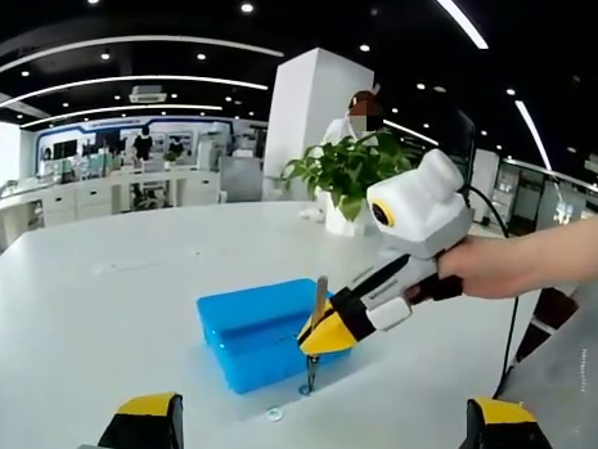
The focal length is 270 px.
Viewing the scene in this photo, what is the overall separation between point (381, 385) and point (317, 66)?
336.3 cm

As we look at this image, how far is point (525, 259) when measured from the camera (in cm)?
17.0

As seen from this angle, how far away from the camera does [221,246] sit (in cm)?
65.4

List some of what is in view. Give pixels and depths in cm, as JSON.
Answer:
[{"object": "small washer", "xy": [275, 416], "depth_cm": 20.8}, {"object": "potted plant", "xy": [345, 170], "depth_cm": 73.2}, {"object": "blue container", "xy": [251, 336], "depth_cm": 32.1}]

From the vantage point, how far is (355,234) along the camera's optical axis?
856 mm

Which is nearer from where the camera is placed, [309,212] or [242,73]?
[309,212]

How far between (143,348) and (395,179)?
0.342 metres

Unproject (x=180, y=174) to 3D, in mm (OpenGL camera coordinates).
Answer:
(-1282, 575, -2722)

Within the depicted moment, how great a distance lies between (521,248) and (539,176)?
5594mm

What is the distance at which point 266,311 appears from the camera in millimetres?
354

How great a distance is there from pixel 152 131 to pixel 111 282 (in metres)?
4.924

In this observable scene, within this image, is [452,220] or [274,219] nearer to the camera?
[452,220]

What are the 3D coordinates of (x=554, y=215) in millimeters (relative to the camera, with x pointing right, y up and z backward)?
(4701, 418, -3386)

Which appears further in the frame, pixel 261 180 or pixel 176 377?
pixel 261 180

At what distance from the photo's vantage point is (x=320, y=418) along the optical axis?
207mm

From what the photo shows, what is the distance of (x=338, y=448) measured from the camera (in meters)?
0.173

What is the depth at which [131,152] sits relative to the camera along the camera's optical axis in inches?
163.52

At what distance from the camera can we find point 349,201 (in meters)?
0.765
